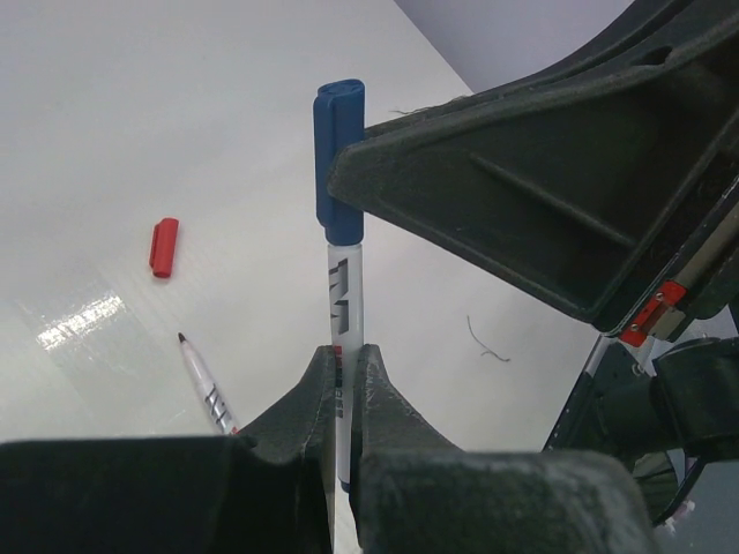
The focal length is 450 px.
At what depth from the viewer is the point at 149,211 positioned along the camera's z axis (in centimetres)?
30.6

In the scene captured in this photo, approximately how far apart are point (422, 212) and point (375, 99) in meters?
0.415

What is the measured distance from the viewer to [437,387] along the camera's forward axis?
36.1cm

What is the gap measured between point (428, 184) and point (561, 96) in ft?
0.121

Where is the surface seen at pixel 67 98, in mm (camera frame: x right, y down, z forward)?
(-217, -128, 312)

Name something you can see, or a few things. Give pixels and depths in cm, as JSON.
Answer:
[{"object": "bench", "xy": [140, 115], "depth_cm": 33.4}, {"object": "bare pen", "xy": [206, 387], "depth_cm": 27.1}, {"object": "red cap", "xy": [165, 247], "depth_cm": 29.1}, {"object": "blue pen", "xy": [344, 290], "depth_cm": 13.2}, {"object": "blue cap", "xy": [336, 151], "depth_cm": 11.4}]

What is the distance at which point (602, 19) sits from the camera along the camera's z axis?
520 millimetres

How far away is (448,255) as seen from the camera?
1.430 feet

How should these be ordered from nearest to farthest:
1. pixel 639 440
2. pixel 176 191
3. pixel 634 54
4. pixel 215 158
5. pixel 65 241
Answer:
pixel 634 54, pixel 65 241, pixel 176 191, pixel 215 158, pixel 639 440

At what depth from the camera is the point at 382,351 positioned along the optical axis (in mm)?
350

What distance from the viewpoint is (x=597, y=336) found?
19.77 inches

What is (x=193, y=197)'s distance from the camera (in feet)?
1.073

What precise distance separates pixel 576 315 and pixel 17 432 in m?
0.260

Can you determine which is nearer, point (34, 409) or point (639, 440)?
point (34, 409)

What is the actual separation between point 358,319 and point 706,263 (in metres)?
0.093

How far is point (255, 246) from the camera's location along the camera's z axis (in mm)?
335

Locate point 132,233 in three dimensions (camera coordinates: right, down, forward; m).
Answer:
(-0.160, -0.031, 0.293)

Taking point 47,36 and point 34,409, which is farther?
point 47,36
